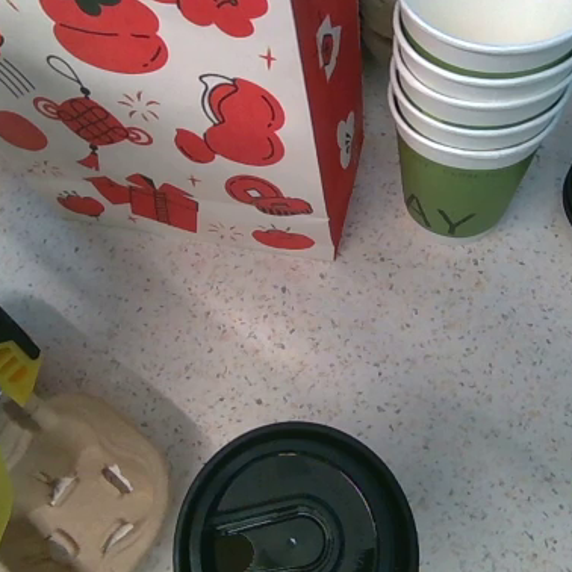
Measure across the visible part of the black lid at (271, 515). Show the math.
Physical size ≈ 8.5 cm
Edge pixels: (179, 515), (412, 515)
Apparent size = 412 − 179 = 233 px
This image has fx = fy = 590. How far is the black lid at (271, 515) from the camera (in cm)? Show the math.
Depth = focal length × physical size / apparent size = 590 × 8.5 / 233 = 21.5 cm
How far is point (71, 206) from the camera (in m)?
0.418
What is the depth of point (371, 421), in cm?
33.7
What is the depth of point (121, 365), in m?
0.374
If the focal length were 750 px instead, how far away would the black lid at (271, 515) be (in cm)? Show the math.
Depth = focal length × physical size / apparent size = 750 × 8.5 / 233 = 27.4 cm
